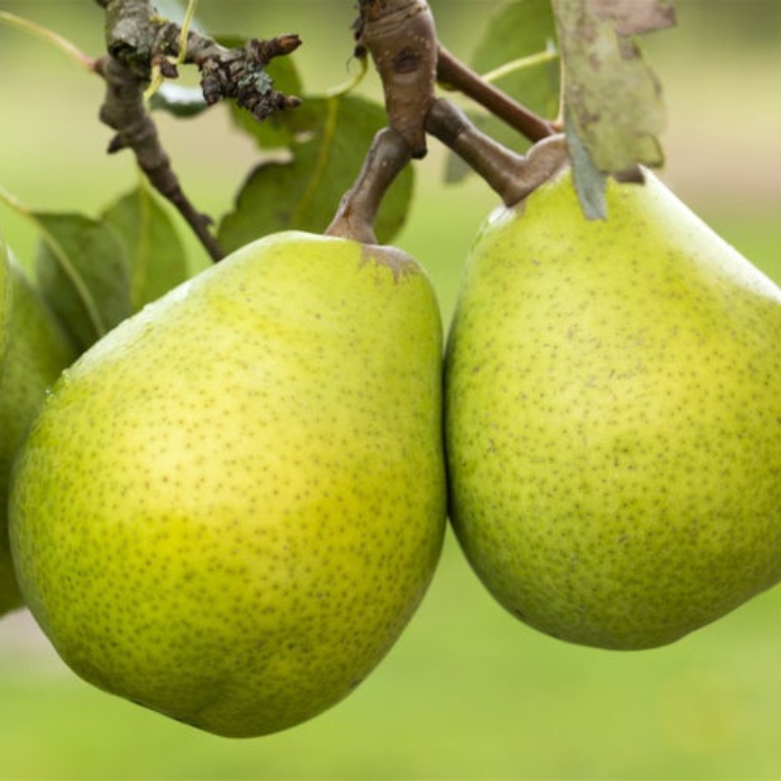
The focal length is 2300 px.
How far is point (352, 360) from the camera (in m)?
0.41
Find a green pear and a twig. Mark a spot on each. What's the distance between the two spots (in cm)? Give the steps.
Green pear: at (244, 485), depth ≈ 38.7 cm
Twig: at (147, 144), depth ≈ 44.1 cm
Difference across the image ≈ 6.7 cm
Depth difference = 44.1 - 38.7 = 5.4 cm
Straight-line distance = √(difference across the image² + depth difference²) = √(6.7² + 5.4²) = 8.6 cm
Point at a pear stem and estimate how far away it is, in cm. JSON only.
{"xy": [495, 153], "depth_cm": 43.2}
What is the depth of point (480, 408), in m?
0.41
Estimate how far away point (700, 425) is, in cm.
39.8
